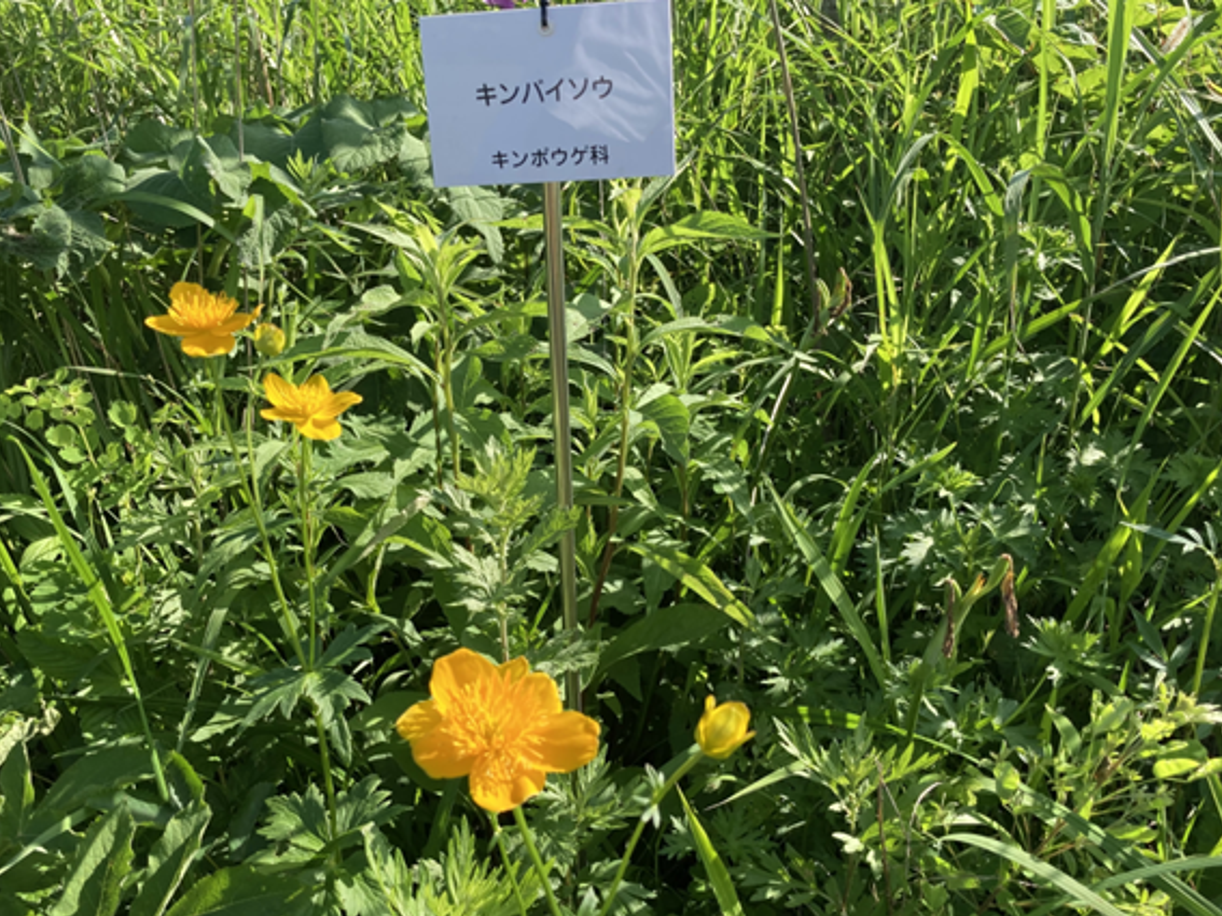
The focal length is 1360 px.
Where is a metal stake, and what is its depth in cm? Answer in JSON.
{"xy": [561, 404], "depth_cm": 59.0}
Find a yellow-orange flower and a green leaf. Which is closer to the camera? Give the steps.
Yellow-orange flower: pixel (496, 729), depth ≈ 45.5 cm
Green leaf: pixel (1059, 882), depth ≈ 53.9 cm
Comparison: 45.5 < 53.9
Answer: yellow-orange flower
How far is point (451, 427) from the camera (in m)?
0.642
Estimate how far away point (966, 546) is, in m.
0.668
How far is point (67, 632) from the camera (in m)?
0.639
